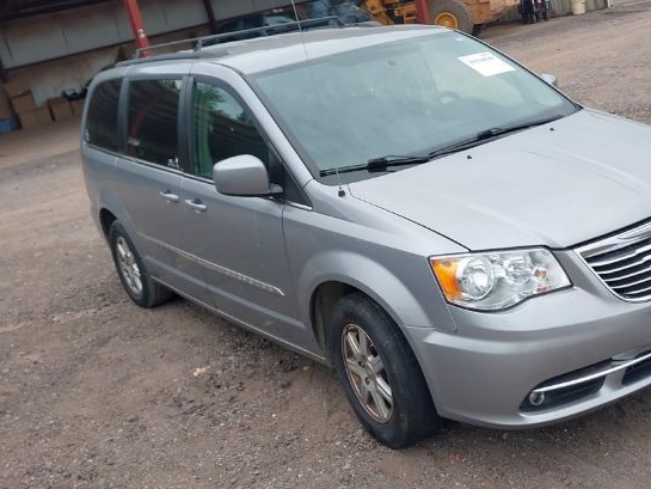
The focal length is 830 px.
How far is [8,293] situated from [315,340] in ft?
14.6

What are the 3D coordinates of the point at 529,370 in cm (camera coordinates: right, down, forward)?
(77, 47, 309)

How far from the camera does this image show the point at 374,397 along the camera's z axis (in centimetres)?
370

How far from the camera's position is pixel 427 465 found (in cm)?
357

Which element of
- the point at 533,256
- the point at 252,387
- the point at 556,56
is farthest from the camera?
the point at 556,56

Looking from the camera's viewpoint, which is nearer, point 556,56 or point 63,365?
point 63,365

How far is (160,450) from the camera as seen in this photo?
168 inches

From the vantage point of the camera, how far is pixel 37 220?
1068cm

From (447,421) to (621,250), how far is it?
1.14m

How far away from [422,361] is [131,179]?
9.78ft

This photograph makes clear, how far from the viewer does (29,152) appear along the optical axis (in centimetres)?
1928

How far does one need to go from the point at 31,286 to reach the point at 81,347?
6.60 ft

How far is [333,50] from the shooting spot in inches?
182

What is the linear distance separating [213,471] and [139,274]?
96.6 inches

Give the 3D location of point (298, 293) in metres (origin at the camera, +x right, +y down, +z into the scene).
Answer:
(-0.13, 0.23, 4.01)

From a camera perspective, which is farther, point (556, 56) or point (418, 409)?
point (556, 56)

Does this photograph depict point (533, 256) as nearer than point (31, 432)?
Yes

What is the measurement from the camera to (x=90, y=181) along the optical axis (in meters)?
6.57

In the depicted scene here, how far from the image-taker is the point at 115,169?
19.5 ft

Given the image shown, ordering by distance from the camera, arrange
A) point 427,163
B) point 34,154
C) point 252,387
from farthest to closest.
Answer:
point 34,154 → point 252,387 → point 427,163

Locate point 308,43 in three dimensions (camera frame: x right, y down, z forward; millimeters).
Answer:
(-94, -1153, 4792)

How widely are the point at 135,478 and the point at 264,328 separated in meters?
0.98

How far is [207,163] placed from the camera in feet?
15.3
